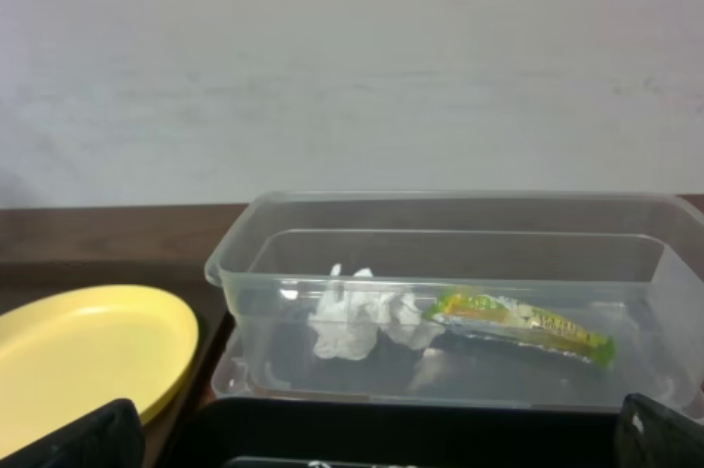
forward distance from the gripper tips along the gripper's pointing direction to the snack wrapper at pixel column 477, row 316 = 17.3 centimeters
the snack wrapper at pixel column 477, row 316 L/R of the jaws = Right
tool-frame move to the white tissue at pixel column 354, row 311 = Left 1.0 centimeters, then down 7.3 centimeters, then forward 17.6 centimeters
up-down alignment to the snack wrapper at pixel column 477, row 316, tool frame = Down 7.4 centimeters
